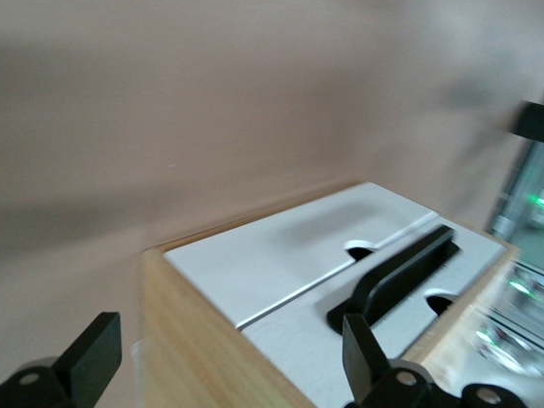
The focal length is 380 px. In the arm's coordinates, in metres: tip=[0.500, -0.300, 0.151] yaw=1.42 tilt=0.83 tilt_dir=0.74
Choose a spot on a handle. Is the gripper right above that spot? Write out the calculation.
Handle: at (396, 278)
Going straight down, the gripper lands at: (96, 176)
Error right in the picture ~ 0.152 m
Error up in the picture ~ -0.081 m
Picture right, in the arm's axes = (cos(yaw), sin(yaw)) = (cos(1.42), sin(1.42)) = (0.150, 0.989)
Picture up, in the arm's axes = (-sin(yaw), cos(yaw)) = (-0.989, 0.150)
Move = error right * picture right + error up * picture up = 0.152 * (0.150, 0.989) + (-0.081) * (-0.989, 0.150) = (0.103, 0.138) m
New position = tip + move = (0.500, -0.300) + (0.103, 0.138) = (0.603, -0.162) m
Distance to move = sqrt(0.103**2 + 0.138**2) = 0.172 m
Lined up (within 0.02 m)? 0.172 >= 0.02, so no
